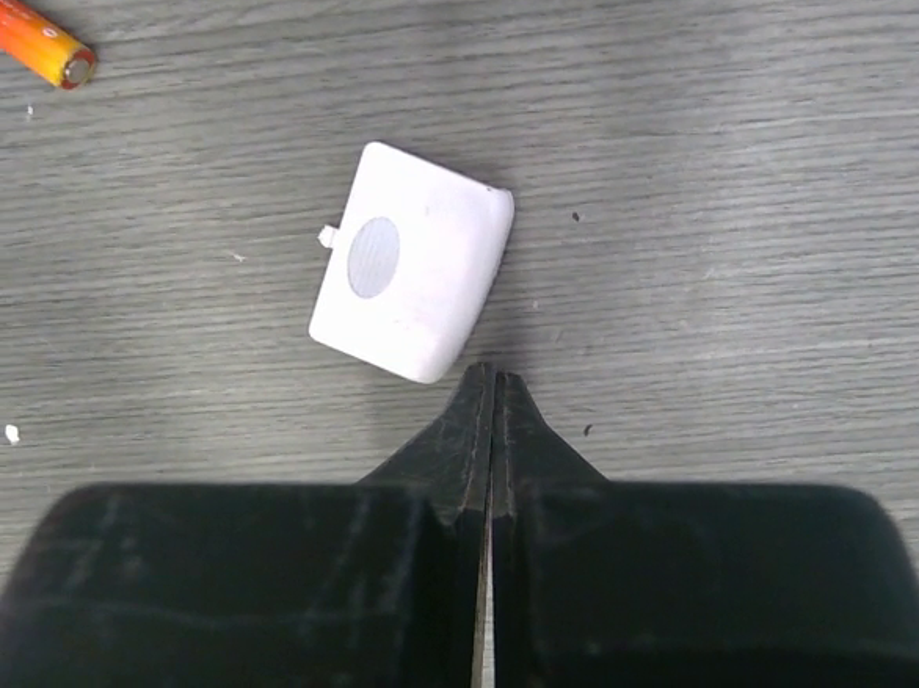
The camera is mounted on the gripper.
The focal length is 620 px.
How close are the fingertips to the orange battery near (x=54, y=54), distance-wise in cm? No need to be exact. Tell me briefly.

Approximately 11 cm.

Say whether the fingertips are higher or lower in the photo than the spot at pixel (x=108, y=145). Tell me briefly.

The fingertips are lower in the photo.

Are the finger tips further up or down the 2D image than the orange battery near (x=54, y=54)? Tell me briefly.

The finger tips are further down in the 2D image.

